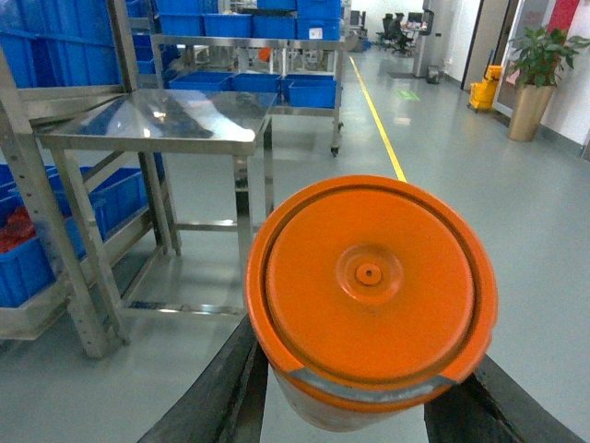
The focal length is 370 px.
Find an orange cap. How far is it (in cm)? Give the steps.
Pixel: (371, 285)
Edges: (247, 293), (493, 279)
Apparent span = sqrt((493 - 247)**2 + (293 - 279)**2) = 246 px
Real span ~ 4.6 cm
Distance = focal length * real span / apparent span = 370 * 4.6 / 246 = 6.9 cm
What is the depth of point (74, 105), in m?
1.07
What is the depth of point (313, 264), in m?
0.07
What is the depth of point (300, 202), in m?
0.07
